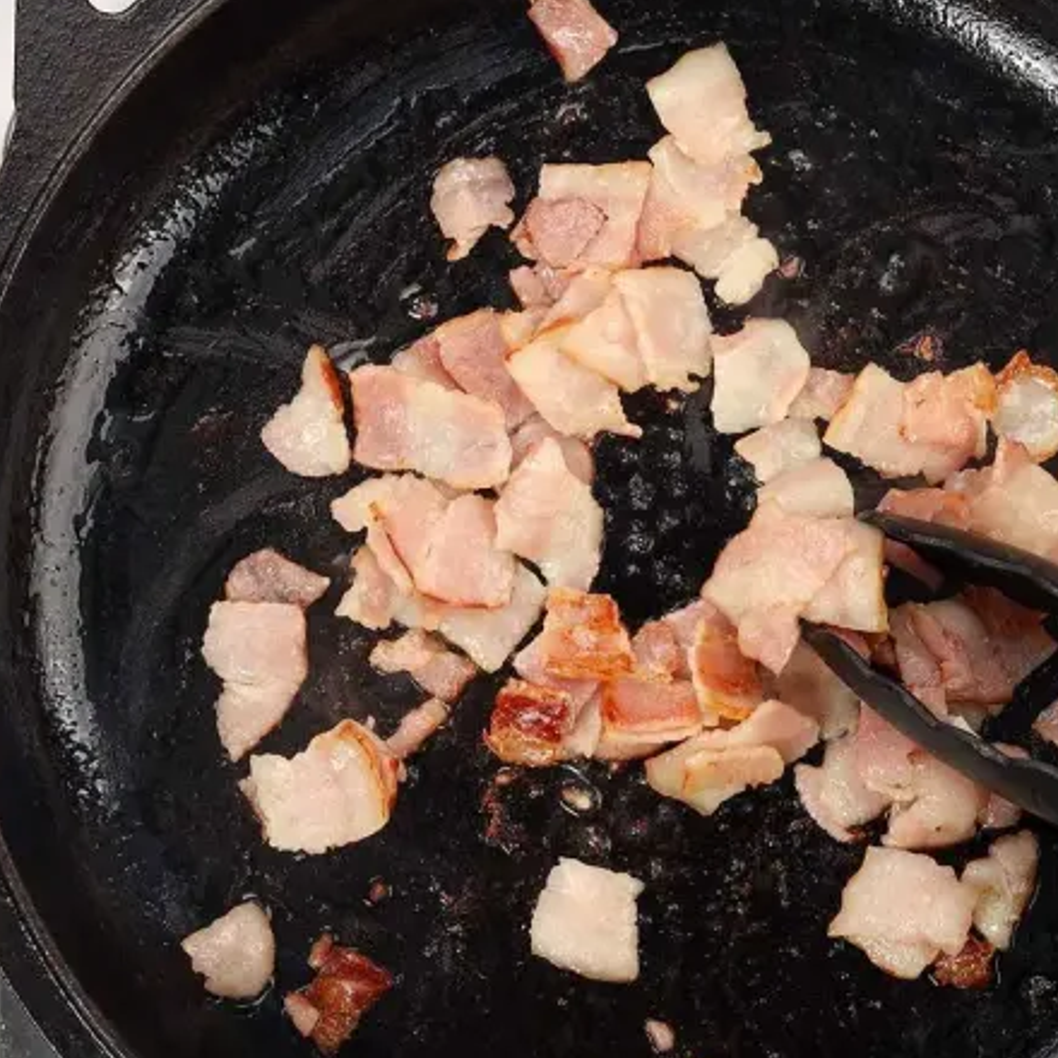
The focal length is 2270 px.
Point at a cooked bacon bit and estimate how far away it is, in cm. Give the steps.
Position in the image: (797, 580)
Edges: (708, 599), (883, 561)
Apparent size = sqrt((883 - 708)^2 + (599 - 561)^2) = 179 px
True size: about 3.7 cm
Depth = focal length * true size / apparent size = 2270 * 3.7 / 179 = 46.9 cm
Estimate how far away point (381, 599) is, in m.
0.49
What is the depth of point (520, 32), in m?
0.51
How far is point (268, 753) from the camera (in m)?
0.49
